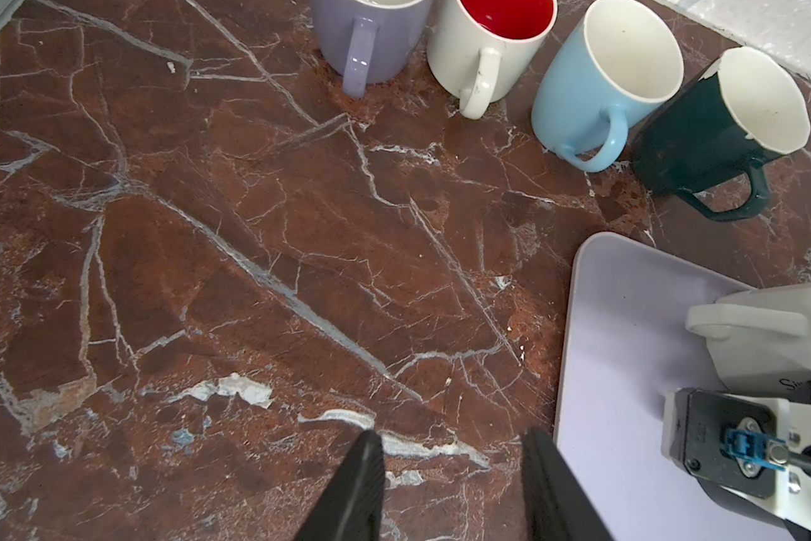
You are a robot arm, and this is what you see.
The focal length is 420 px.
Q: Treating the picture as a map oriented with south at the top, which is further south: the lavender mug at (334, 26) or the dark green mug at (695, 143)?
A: the lavender mug
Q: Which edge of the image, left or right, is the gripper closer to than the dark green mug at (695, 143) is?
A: left
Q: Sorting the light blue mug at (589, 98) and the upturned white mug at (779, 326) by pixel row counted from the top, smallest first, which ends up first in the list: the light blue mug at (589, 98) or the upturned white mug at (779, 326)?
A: the light blue mug
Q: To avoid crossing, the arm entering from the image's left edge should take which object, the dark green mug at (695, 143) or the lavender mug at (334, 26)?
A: the lavender mug
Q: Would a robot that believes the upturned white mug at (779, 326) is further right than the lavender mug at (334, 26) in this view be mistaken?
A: no
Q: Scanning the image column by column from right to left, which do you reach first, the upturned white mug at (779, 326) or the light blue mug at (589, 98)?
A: the upturned white mug
